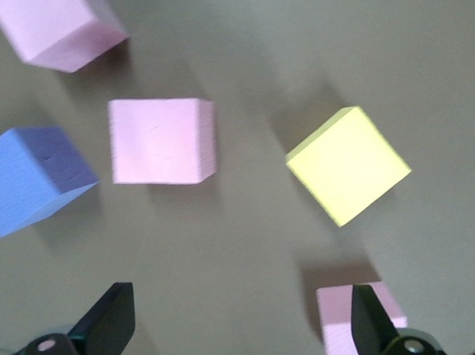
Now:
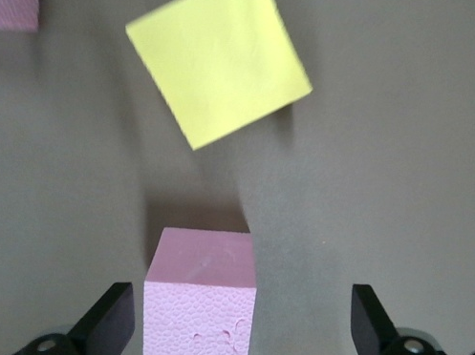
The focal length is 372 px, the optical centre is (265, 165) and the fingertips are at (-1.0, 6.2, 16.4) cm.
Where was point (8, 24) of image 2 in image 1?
[209, 175]
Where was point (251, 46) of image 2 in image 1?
[365, 153]
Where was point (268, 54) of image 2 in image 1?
[377, 156]
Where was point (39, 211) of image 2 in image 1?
[228, 294]
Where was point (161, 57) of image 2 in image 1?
[311, 172]
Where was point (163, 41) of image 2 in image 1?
[311, 162]
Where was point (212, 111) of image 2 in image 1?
[348, 198]
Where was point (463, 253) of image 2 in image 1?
out of view
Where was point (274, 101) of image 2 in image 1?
[389, 184]
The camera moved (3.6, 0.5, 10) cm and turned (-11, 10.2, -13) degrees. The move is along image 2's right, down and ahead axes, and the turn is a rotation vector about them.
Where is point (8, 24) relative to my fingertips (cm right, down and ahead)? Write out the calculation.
Same point in image 1: (209, 175)
Lens distortion: small
Corrected for the turn = (209, 175) rotated by (11, -10.2, 13) degrees = (145, 81)
Parallax in x = 145 − 8 = 137 px
Pixels from centre = 145 − 265 = -120 px
Depth = (focal length × move right − pixels from centre × move ahead) / parallax = (372 × 3.6 − (-120) × 10) / 137 = (1339.2 − (-1200)) / 137 = 2539.2 / 137 = 18.5 cm
Right of the camera ≈ -13.0 cm
Down from the camera ≈ -7.1 cm
From the fingertips = (right, down, depth) − fingertips = (-13.0, -7.1, 18.5) − (-1.0, 6.2, 16.4) = (-12.0, -13.3, 2.1) cm
Between the fingers? no
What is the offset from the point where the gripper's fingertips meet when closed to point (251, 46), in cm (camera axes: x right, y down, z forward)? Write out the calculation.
Same point in image 1: (365, 153)
Lens distortion: small
Corrected for the turn = (365, 153) rotated by (11, -10.2, 13) degrees = (306, 98)
Parallax in x = 306 − 251 = 55 px
Pixels from centre = 306 − 265 = 41 px
Depth = (focal length × move right − pixels from centre × move ahead) / parallax = (372 × 3.6 − 41 × 10) / 55 = (1339.2 − 410) / 55 = 929.2 / 55 = 16.9 cm
Right of the camera = (x − centre x) × depth / focal length = (251 − 265) × 16.9 / 372 = -0.6 cm
Down from the camera = (y − centre y) × depth / focal length = (46 − 165) × 16.9 / 372 = -5.4 cm
From the fingertips = (right, down, depth) − fingertips = (-0.6, -5.4, 16.9) − (-1.0, 6.2, 16.4) = (0.4, -11.6, 0.5) cm
Between the fingers? no
